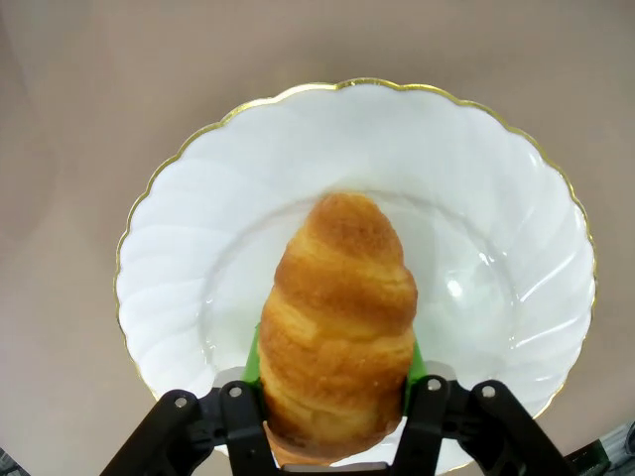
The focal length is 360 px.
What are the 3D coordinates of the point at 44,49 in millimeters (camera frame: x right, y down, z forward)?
(-125, -90, 109)

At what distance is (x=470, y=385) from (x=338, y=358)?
0.094 meters

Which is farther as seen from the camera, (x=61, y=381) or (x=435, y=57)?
(x=61, y=381)

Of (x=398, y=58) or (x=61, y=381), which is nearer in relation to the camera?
(x=398, y=58)

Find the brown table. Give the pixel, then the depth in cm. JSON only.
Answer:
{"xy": [69, 119], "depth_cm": 12.3}

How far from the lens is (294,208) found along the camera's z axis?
122 millimetres

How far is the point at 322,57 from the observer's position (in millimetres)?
109

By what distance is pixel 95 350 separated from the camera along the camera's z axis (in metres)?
0.178

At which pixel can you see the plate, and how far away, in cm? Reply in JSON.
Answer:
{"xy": [496, 198], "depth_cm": 11.1}

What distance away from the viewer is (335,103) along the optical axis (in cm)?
10.2

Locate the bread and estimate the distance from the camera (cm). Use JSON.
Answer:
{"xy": [337, 328], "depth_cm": 9.9}

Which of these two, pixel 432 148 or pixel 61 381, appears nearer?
pixel 432 148

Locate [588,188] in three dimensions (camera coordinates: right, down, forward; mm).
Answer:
(113, -24, 117)

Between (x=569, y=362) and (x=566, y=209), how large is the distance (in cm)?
8.1

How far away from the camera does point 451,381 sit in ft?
0.335

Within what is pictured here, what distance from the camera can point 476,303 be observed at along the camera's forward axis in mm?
133

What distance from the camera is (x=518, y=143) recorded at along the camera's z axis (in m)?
0.100

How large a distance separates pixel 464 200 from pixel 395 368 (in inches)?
2.34

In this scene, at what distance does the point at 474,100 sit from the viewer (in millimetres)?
110

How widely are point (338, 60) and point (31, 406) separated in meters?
0.365
